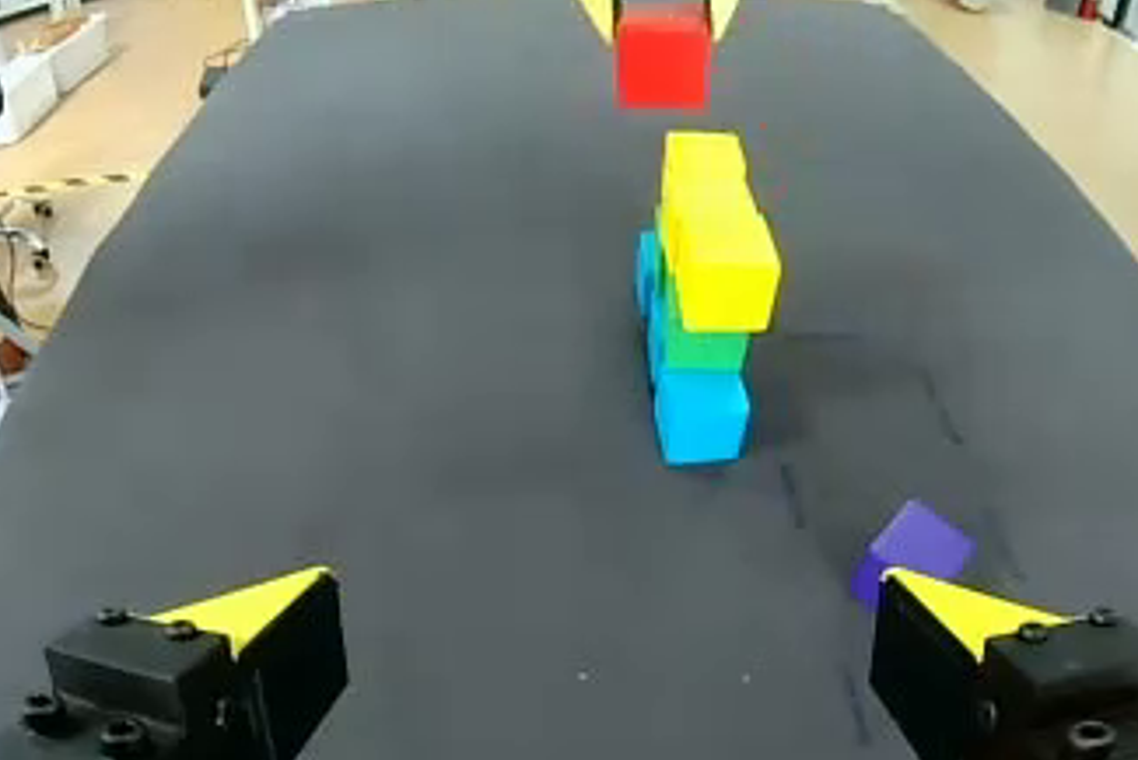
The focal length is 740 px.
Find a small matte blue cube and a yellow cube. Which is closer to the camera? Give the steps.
Small matte blue cube: pixel (702, 408), depth ≈ 27.6 cm
Yellow cube: pixel (726, 250), depth ≈ 24.7 cm
Compare the depths: 24.7 < 27.6
Closer: yellow cube
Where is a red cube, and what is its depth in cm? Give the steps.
Location: (663, 47)
Opposite edges: (618, 57), (709, 57)
Size in the image = 709 - 618 = 91 px
True size ≈ 3.1 cm
Distance from the camera = focal length · true size / size in the image = 740 · 3.1 / 91 = 25.2 cm
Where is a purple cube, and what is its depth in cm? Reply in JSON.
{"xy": [919, 541], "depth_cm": 23.2}
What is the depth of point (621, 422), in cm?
30.7
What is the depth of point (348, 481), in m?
0.275
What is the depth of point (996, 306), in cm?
37.4
